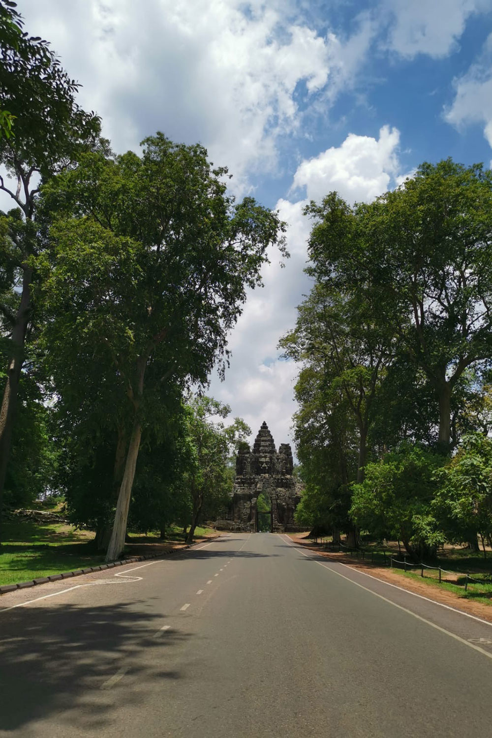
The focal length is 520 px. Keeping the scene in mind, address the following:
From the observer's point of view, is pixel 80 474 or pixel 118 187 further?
pixel 80 474

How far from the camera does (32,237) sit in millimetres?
28656

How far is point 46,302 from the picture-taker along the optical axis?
22.0 metres

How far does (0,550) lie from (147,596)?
17.3m

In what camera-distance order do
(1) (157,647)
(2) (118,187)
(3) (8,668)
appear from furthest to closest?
(2) (118,187) → (1) (157,647) → (3) (8,668)

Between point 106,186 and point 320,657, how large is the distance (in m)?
22.2

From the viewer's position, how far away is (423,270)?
96.9 ft

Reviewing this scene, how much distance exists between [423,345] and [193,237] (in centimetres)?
1354

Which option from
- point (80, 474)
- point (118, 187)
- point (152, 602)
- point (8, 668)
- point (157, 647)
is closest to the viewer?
point (8, 668)

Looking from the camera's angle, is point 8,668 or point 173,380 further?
point 173,380

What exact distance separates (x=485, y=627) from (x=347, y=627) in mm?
3014

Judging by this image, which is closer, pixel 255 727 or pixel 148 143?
pixel 255 727

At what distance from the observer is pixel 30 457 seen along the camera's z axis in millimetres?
38156

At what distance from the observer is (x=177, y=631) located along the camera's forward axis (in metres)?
8.44

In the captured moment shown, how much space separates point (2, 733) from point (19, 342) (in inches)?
1078

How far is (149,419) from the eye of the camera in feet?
79.3

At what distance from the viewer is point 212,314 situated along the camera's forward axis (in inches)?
1108

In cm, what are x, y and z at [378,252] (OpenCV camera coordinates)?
(732, -646, 2906)

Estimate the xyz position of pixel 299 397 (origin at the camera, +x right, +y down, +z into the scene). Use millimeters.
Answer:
(4347, 2263, 42344)

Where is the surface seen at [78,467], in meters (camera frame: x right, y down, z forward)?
(-9.44, 5.59, 29.66)

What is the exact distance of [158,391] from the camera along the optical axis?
84.2 feet

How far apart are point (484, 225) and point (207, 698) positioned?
1057 inches

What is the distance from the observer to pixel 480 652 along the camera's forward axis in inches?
305
